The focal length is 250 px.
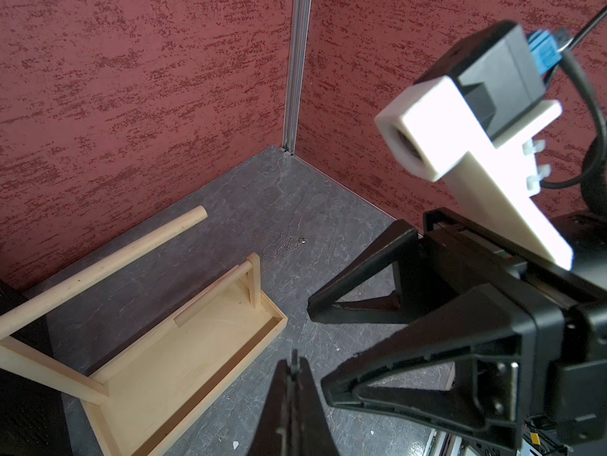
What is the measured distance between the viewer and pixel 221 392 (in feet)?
1.36

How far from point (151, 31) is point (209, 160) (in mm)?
302

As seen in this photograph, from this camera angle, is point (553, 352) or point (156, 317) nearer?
point (553, 352)

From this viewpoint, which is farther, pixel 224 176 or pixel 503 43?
pixel 224 176

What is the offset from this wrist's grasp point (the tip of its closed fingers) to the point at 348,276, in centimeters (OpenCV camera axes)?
(3.1, -2.2, 6.3)

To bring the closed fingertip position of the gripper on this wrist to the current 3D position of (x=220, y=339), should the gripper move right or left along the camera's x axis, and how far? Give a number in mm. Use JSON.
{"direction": "left", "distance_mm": 151}

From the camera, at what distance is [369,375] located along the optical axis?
111 millimetres

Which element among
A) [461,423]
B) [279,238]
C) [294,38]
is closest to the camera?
[461,423]

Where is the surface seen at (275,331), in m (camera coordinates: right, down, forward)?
(-0.052, 0.173, 0.458)

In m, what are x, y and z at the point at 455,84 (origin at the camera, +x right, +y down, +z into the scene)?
(0.054, -0.048, 0.094)

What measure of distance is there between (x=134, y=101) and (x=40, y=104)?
13.6 centimetres

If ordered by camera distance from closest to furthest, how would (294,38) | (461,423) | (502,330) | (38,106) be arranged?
(502,330)
(461,423)
(38,106)
(294,38)

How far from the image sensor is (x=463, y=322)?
0.326 feet

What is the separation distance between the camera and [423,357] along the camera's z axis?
10.4 centimetres

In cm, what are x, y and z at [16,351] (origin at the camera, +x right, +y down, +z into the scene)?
(-27.4, 11.0, 23.1)

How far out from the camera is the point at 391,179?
74.8cm

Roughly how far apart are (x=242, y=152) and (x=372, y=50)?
427 millimetres

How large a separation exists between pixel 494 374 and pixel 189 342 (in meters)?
0.47

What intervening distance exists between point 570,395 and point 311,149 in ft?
2.79

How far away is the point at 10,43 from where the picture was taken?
312 mm

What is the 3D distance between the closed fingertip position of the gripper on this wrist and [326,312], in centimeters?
7.2

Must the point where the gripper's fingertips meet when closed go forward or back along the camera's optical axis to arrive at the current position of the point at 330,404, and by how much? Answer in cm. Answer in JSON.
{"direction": "forward", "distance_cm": 1.8}

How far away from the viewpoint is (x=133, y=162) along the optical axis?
52.6 centimetres

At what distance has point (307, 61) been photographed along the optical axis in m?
0.73

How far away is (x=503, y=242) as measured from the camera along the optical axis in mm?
129

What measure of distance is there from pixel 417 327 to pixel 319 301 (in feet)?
0.21
